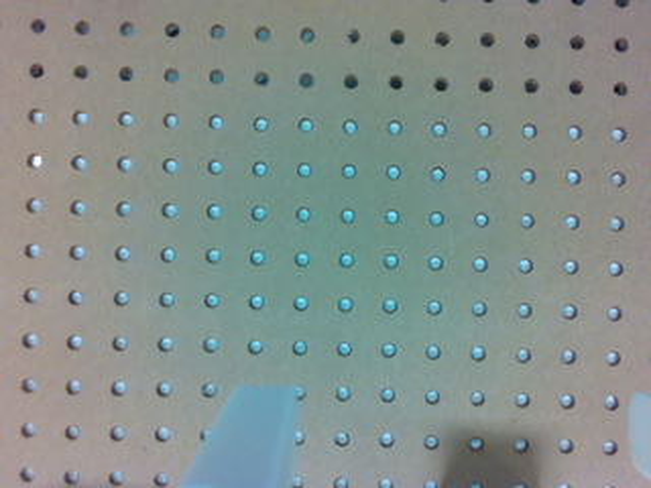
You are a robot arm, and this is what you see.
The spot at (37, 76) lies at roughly 36 centimeters from the camera.
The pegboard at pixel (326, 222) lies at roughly 35 centimeters from the camera.
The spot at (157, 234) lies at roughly 35 centimeters from the camera.
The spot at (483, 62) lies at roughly 35 centimeters from the camera.
